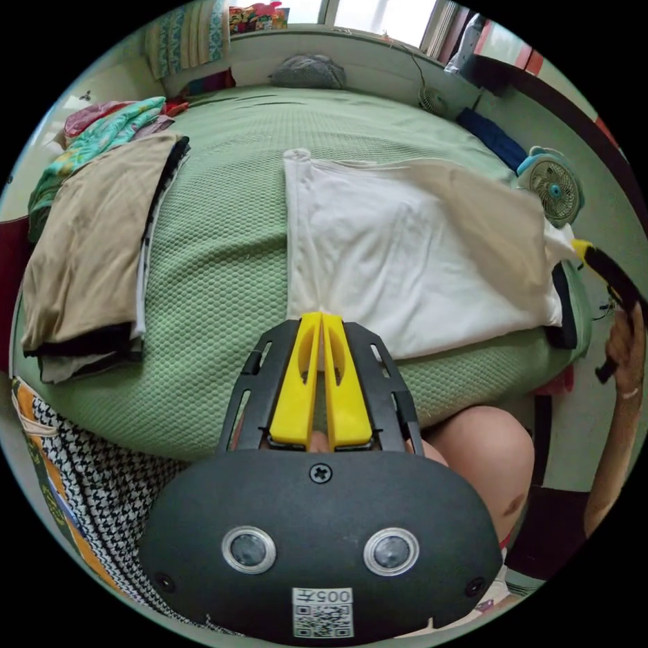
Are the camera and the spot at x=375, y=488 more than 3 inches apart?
no
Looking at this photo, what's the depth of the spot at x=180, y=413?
5.1 inches
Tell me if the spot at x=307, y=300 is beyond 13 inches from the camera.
no
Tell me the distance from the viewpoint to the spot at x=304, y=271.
6.5 inches
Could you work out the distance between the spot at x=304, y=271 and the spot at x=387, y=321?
3.3 inches
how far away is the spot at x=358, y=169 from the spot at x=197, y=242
8.7 inches
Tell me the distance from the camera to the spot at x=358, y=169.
8.3 inches
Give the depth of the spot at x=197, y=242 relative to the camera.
6.2 inches
